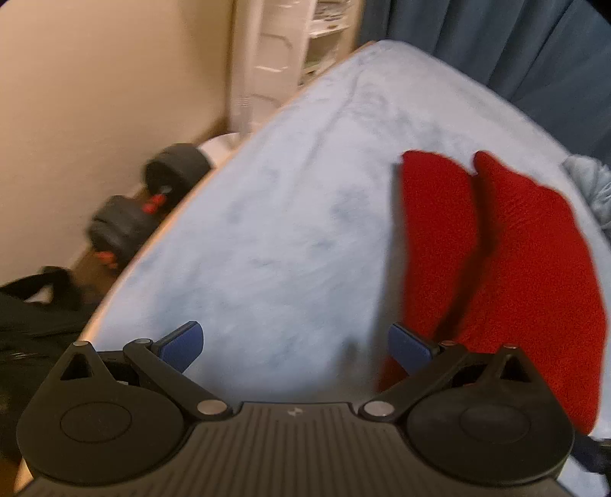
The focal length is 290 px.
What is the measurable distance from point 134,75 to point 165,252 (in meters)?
0.573

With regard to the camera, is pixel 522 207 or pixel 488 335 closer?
pixel 488 335

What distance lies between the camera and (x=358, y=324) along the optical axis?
191mm

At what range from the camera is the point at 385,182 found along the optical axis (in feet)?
0.938

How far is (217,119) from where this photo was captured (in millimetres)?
905

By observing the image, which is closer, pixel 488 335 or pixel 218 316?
pixel 488 335

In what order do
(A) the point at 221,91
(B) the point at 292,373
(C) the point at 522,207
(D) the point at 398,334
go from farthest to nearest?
(A) the point at 221,91 → (C) the point at 522,207 → (B) the point at 292,373 → (D) the point at 398,334

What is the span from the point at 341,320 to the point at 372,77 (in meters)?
0.543

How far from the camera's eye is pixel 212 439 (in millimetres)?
48

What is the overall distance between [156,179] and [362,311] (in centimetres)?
67.0

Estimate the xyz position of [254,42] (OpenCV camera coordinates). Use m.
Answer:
(-0.110, -0.541, 0.562)

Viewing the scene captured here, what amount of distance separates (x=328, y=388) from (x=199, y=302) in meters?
0.100

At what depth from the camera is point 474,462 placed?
0.120 ft

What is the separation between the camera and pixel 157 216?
66.3 cm

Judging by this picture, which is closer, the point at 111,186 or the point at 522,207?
the point at 522,207

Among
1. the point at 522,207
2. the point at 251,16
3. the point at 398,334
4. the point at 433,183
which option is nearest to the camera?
the point at 398,334

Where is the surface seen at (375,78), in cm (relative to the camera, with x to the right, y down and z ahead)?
(16.2, -37.6, 49.9)

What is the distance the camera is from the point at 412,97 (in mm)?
490

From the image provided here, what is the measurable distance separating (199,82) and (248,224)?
74.6 centimetres

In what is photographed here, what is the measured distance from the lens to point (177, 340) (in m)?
0.108

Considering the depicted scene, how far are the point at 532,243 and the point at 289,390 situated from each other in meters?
0.216

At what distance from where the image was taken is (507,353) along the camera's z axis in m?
0.077

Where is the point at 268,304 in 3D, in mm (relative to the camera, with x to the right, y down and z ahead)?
(-20, 32, 188)
